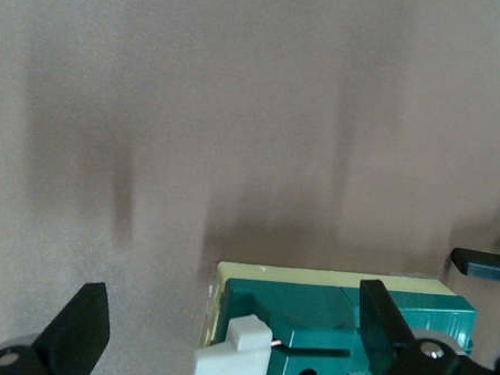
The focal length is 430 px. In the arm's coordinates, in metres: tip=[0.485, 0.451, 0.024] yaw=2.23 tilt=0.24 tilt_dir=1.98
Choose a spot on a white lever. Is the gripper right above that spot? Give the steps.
White lever: at (232, 356)
Where the gripper would land: (229, 272)
Offset right in the image ≈ -0.005 m
Offset up in the image ≈ -0.013 m
Image right, in the arm's axes = (cos(yaw), sin(yaw)) = (cos(2.23), sin(2.23)) = (-0.612, 0.790)
Image up, in the arm's axes = (-sin(yaw), cos(yaw)) = (-0.790, -0.612)
Move = offset right · image right + offset up · image up = -0.005 · (-0.612, 0.790) + (-0.013) · (-0.790, -0.612) = (0.013, 0.004) m
Goal = tip + move = (0.485, 0.451) + (0.013, 0.004) = (0.498, 0.455) m
Length of the move = √(0.013² + 0.004²) = 0.014 m
Lined up (within 0.02 m)? 0.014 < 0.02, so yes
